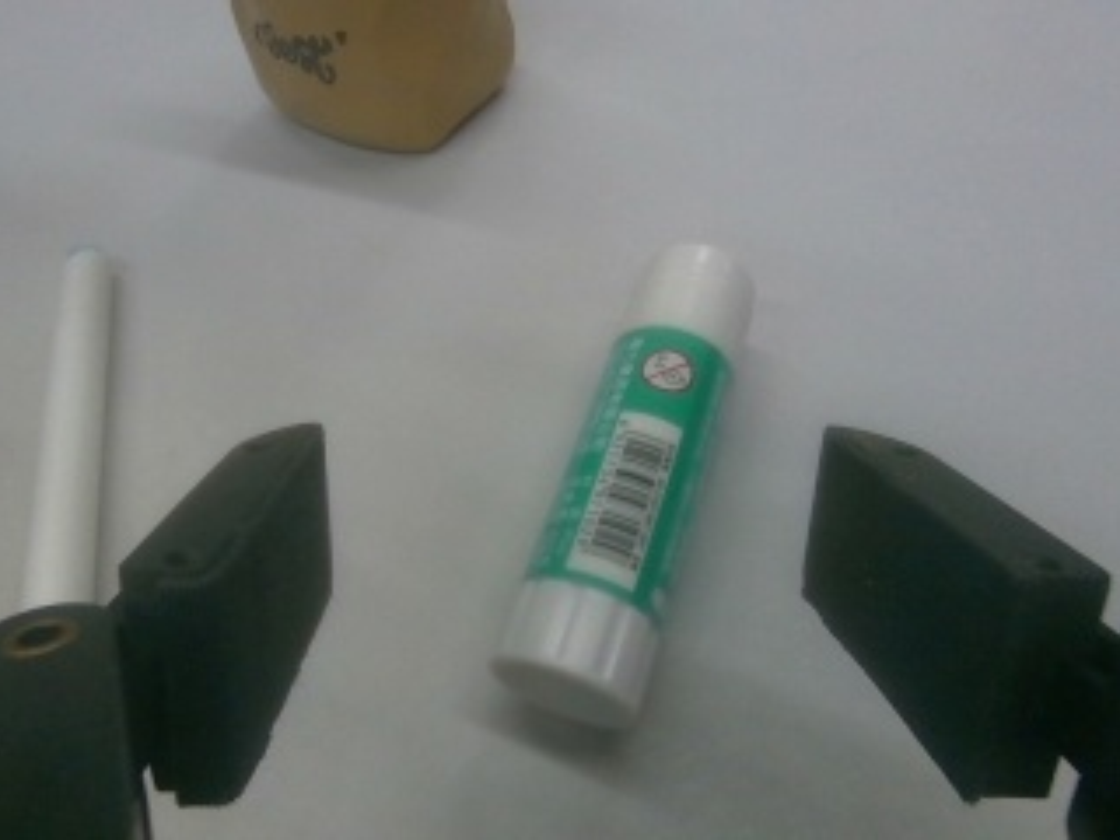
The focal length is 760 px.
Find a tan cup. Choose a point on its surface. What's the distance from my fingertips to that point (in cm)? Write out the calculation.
Where the fingertips would meet: at (558, 478), depth ≈ 11.2 cm
Tan cup: at (379, 68), depth ≈ 20.8 cm
Forward = object depth − fingertip depth = 20.8 − 11.2 = 9.6 cm
Right of the fingertips ≈ -4.1 cm
Down from the fingertips ≈ -10.6 cm
Straight-line distance = √(forward² + right² + down²) = √(9.6² + (-4.1)² + (-10.6)²) = 14.9 cm
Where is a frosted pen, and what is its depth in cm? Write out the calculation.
Location: (71, 467)
Edges: (43, 426), (102, 434)
Apparent span = √((102 − 43)² + (434 − 426)²) = 60 px
Physical span ≈ 1.3 cm
Distance = focal length × physical span / apparent span = 760 × 1.3 / 60 = 16.5 cm
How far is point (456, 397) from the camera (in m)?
0.178
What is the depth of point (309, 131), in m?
0.250
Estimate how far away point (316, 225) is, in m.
0.220
